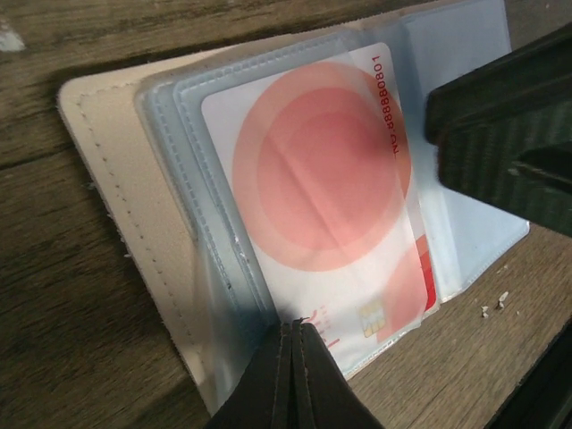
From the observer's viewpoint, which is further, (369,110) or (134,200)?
(369,110)

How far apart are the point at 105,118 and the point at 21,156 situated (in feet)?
0.06

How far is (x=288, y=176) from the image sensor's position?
0.09 m

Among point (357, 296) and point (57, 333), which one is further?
point (357, 296)

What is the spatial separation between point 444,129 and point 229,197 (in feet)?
0.17

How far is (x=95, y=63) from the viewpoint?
7.4cm

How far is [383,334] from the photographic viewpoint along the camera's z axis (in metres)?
0.11

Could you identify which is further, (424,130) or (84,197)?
(424,130)

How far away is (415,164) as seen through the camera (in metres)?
0.11

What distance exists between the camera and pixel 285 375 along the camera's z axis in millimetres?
65

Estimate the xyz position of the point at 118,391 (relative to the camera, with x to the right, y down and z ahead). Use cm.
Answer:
(-4.0, 4.1, 8.1)

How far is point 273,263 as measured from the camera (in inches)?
3.54

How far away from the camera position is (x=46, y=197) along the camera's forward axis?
0.07 meters

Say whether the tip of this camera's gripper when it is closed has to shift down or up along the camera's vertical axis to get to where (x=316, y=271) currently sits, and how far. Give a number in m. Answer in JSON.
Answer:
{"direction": "up", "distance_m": 0.020}

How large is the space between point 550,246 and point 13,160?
23.0 centimetres

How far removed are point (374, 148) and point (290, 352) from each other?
5.9 centimetres

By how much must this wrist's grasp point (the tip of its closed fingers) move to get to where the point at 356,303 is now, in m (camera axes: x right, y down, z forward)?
(0.019, -0.009, 0.009)

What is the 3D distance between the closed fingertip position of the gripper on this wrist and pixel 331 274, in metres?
0.02

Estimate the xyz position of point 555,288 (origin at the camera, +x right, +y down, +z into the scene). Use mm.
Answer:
(149, 39, 193)

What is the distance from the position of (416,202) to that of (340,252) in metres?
0.03

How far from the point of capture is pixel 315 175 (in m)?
0.09

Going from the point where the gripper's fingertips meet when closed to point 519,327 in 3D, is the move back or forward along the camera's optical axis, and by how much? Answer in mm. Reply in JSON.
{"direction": "forward", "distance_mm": 81}

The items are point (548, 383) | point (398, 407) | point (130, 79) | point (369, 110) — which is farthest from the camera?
point (548, 383)

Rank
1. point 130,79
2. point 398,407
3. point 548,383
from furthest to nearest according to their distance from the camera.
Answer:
point 548,383, point 398,407, point 130,79

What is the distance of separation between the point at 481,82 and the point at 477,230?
0.06 metres

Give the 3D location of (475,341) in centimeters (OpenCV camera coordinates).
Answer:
(8.4, 5.6, 15.6)

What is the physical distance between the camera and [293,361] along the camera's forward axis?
0.237ft
